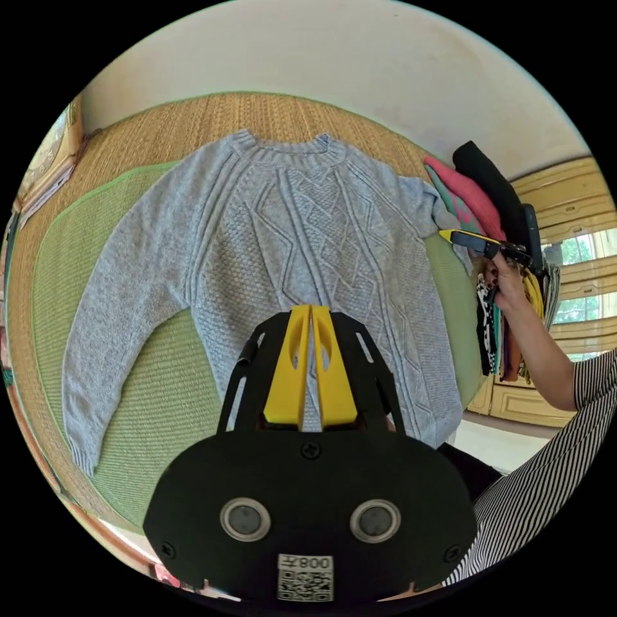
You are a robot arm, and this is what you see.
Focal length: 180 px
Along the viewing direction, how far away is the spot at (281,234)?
I'd say 22.9 cm.

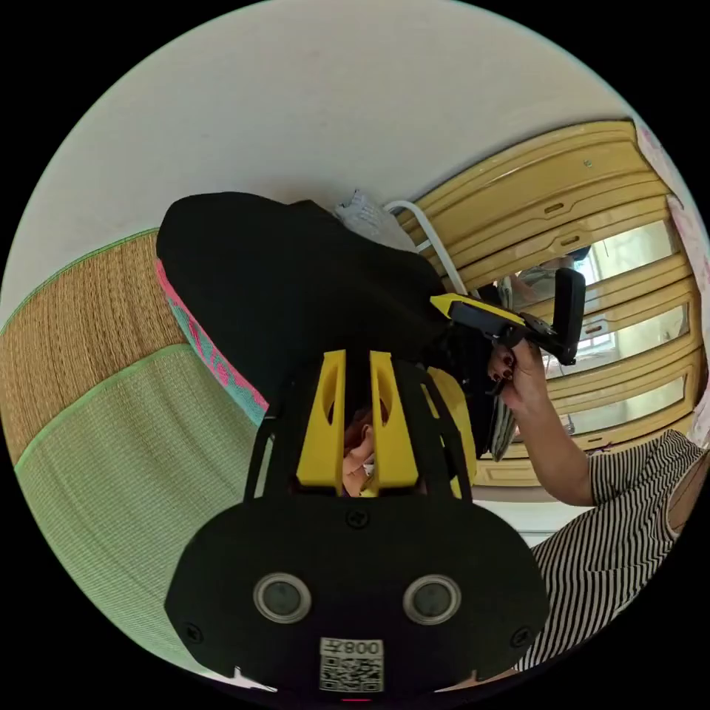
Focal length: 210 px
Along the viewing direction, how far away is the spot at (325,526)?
I'd say 4.5 cm.

